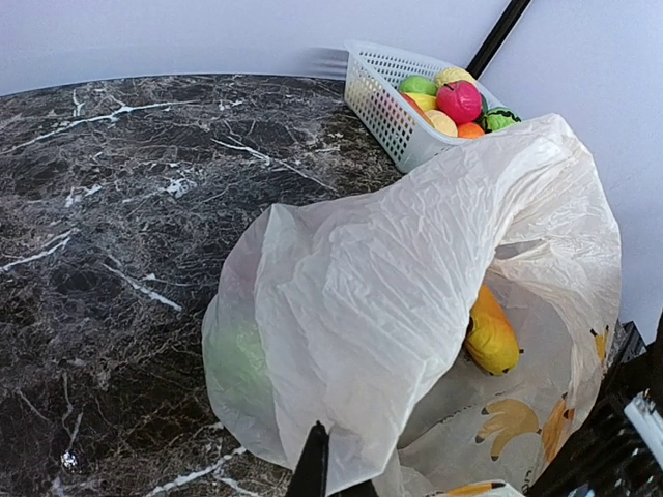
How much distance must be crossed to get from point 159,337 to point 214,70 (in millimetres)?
462

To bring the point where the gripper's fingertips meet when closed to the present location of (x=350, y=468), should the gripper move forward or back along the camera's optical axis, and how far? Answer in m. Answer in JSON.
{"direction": "back", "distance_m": 0.025}

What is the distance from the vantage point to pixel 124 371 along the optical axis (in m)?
0.234

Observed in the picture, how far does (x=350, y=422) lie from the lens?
0.297 ft

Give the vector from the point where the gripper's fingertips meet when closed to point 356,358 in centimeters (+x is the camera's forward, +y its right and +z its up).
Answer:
(0.8, 0.8, 2.2)

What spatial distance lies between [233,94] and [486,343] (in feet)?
1.538

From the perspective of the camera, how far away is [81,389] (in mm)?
211

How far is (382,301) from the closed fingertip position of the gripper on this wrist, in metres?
0.044

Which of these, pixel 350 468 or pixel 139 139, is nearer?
pixel 350 468

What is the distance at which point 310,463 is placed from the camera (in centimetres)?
7.0

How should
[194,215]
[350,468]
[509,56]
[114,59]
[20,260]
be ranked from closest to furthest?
[350,468] < [20,260] < [194,215] < [114,59] < [509,56]

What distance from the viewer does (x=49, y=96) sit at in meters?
0.358

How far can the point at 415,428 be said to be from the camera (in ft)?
0.948

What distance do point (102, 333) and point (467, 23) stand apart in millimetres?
889

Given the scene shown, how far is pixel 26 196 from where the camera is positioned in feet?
0.902

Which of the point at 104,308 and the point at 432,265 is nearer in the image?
the point at 432,265

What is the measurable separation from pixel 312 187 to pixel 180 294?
20.8 cm

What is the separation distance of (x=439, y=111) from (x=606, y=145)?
42.1cm

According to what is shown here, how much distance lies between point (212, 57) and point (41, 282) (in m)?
0.441

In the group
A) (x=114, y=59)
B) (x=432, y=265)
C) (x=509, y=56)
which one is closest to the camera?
(x=432, y=265)

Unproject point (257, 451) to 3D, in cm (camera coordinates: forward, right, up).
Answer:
(22.7, -4.7, -14.7)

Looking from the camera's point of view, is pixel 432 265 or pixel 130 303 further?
pixel 130 303

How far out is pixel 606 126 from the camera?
0.559 metres

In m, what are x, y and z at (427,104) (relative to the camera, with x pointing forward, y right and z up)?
(0.551, 0.178, 0.247)

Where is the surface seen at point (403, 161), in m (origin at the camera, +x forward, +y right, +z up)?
(0.489, 0.116, 0.127)

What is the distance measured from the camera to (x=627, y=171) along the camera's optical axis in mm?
541

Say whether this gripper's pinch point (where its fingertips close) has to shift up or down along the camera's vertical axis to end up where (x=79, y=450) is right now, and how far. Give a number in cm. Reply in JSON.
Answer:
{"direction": "down", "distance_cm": 9.1}
